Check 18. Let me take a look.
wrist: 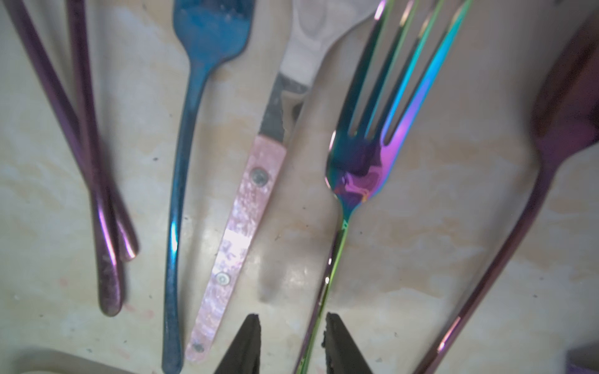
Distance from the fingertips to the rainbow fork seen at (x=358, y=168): 6.3 cm.
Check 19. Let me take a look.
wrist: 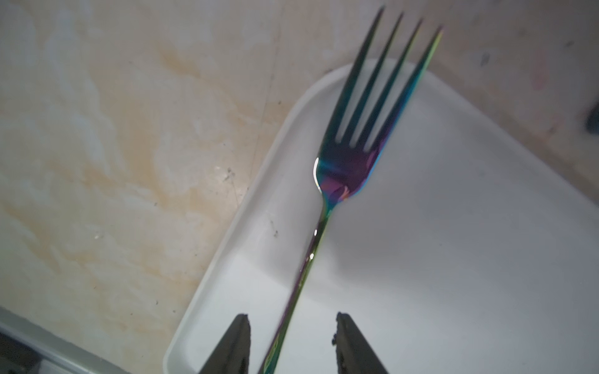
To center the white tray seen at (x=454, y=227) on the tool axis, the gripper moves 6.2 cm right and 3.5 cm up.
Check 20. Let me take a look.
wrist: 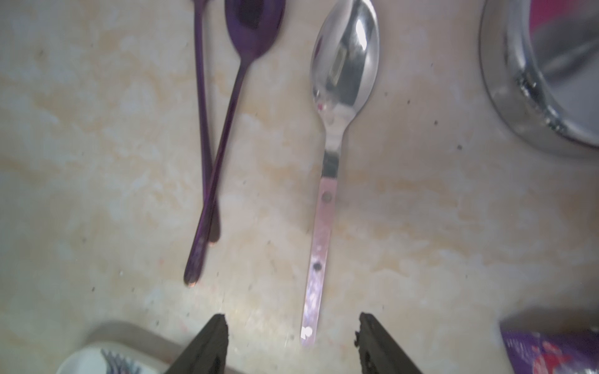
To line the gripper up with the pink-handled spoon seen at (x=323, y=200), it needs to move 1.3 cm right.
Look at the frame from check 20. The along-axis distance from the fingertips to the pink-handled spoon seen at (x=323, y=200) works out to 6.7 cm.
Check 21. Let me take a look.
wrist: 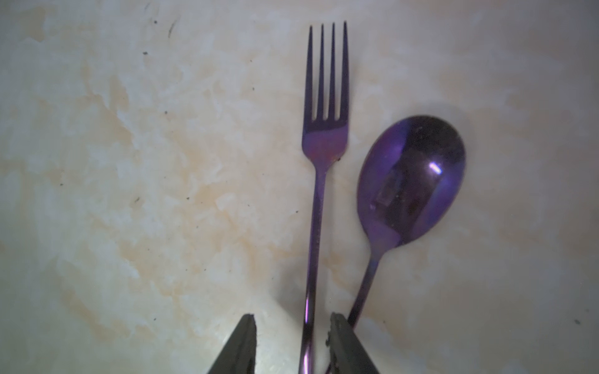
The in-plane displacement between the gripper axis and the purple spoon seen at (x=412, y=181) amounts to 4.3 cm right and 5.3 cm up.
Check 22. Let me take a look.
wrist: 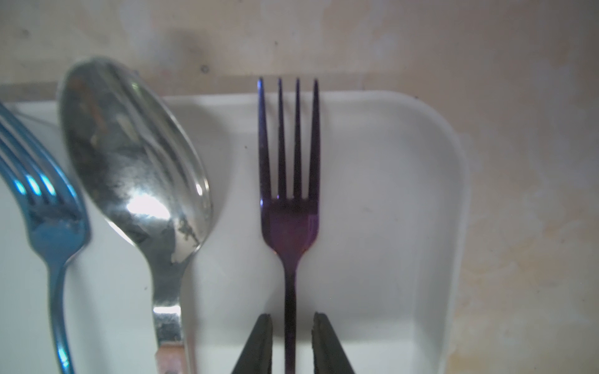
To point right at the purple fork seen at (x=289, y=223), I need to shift 0.8 cm left and 4.1 cm up.
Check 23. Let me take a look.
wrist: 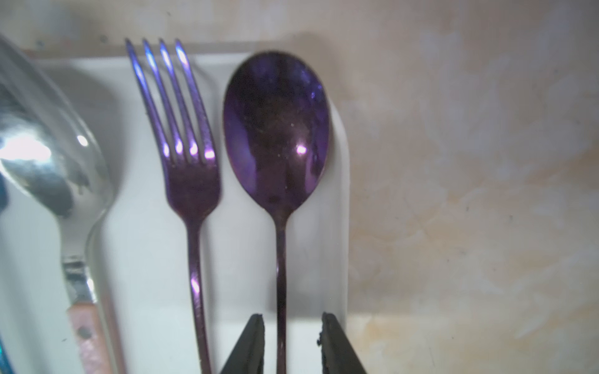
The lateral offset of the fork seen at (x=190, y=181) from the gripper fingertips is 4.7 cm left.
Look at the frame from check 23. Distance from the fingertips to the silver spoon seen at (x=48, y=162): 11.3 cm.
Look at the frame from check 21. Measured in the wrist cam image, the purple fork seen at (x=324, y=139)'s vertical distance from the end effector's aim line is 6.2 cm up.
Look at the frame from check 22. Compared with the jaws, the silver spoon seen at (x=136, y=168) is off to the left.
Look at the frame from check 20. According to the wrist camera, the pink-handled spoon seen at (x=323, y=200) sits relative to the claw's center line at 1.7 cm up.
